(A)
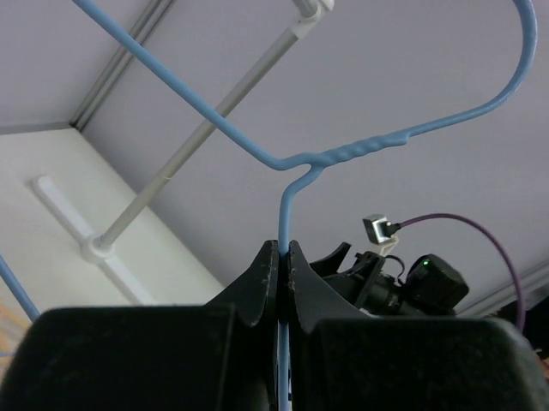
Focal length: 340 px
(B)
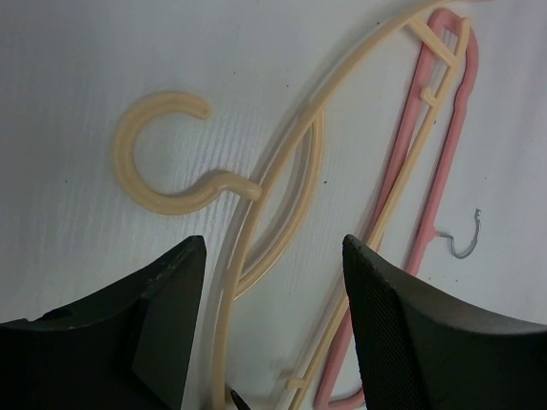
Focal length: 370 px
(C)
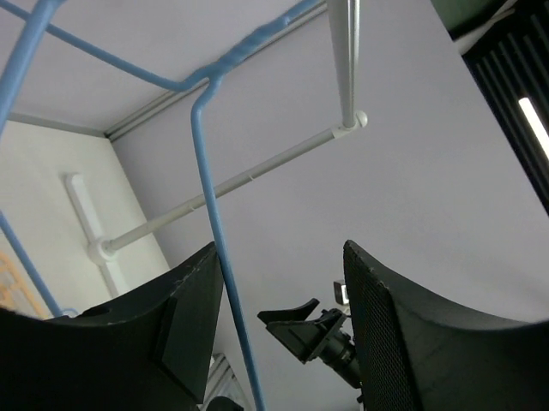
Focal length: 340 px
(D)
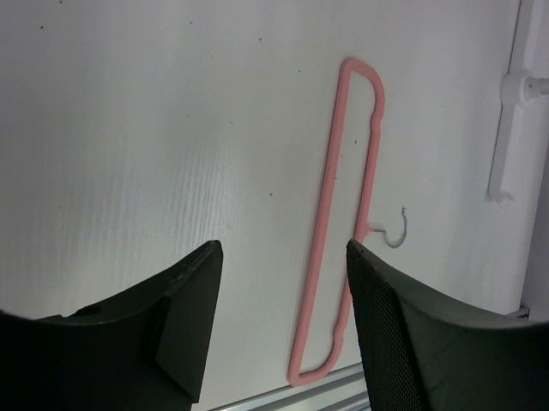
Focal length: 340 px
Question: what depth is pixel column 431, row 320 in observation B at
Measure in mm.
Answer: 70

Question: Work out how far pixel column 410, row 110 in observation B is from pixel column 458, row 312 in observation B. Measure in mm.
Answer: 237

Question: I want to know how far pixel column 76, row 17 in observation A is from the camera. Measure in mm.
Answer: 640

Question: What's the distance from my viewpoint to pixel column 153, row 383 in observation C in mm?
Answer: 72

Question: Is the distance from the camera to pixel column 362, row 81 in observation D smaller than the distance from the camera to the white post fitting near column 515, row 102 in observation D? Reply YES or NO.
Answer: YES

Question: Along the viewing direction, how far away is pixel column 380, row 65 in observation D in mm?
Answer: 362

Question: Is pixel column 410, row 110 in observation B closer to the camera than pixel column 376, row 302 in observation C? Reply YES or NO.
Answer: NO

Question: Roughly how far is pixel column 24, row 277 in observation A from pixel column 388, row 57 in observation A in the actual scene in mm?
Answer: 791

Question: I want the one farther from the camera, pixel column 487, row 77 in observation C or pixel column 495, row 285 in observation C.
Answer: pixel column 487, row 77 in observation C

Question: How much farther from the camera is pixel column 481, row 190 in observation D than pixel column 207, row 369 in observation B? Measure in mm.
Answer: 281

